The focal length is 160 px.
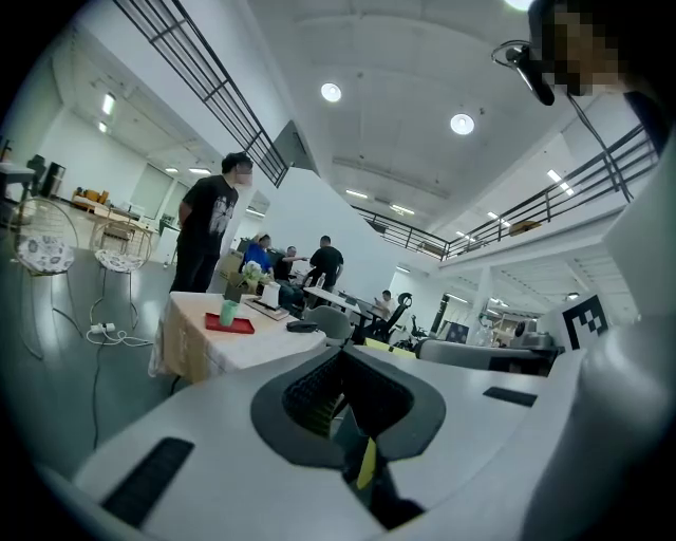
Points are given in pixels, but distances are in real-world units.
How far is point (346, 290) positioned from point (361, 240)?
124.3 centimetres

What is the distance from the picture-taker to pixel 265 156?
10.989 ft

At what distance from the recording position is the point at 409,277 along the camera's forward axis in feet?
18.28

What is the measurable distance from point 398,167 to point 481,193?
2961mm

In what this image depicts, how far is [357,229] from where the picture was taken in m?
3.83

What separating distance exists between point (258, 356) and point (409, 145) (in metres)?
6.08

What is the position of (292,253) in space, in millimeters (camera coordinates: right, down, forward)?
(-959, -326, 3131)

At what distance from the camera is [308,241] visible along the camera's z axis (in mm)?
3849

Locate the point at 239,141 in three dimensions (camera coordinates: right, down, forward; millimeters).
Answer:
(-2091, -2677, 2463)

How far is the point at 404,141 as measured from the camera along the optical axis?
401.6 cm

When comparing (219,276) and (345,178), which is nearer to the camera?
(219,276)

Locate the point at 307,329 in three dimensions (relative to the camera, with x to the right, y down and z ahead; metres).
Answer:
(-0.173, 0.328, 0.832)

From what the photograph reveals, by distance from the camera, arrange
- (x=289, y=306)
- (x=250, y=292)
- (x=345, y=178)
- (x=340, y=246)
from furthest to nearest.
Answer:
(x=345, y=178) > (x=340, y=246) > (x=289, y=306) > (x=250, y=292)

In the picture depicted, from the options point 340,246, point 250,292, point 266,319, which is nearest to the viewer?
point 266,319

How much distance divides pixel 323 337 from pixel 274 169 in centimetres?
475.7

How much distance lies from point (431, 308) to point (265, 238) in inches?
228.07

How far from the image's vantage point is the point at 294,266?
147.12 inches

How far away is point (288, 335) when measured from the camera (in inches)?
27.94

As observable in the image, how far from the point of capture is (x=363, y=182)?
20.482 ft

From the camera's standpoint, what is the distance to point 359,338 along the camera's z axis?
1675 mm

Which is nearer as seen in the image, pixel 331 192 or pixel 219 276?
pixel 219 276

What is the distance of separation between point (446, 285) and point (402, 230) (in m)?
2.73

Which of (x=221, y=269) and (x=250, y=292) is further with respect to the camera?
(x=221, y=269)
